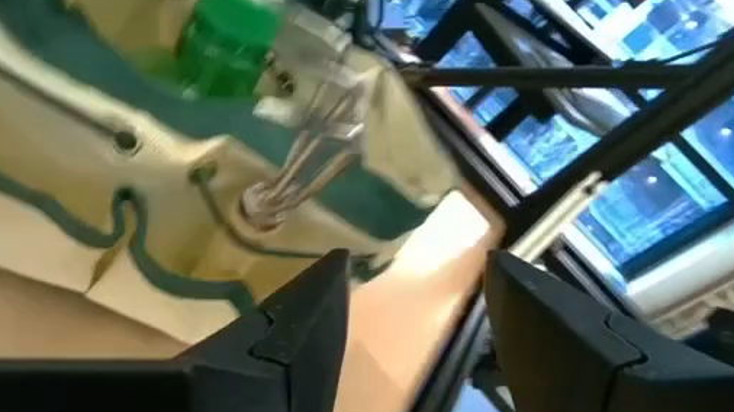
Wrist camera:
image from the wrist: is it up or down to get on the green sprayer at [241, 23]
Use a full sentence.
The gripper, to aim squarely at the green sprayer at [241, 23], must move in the image up.
Required end-effector translation to the bag at [64, 198] (cm)? Use a full sentence.
From the current fingertip position, the bag at [64, 198] is reached by moving 10.6 centimeters to the left, 0.3 centimeters up and 3.8 centimeters forward.
Give the along-axis distance from the fingertip plane to the green sprayer at [241, 23]. I need it in cm. Use a full sentence.
The gripper's remaining advance to be level with the green sprayer at [241, 23] is 7.6 centimeters.
left shift needed to align gripper with the green sprayer at [241, 23]?
yes
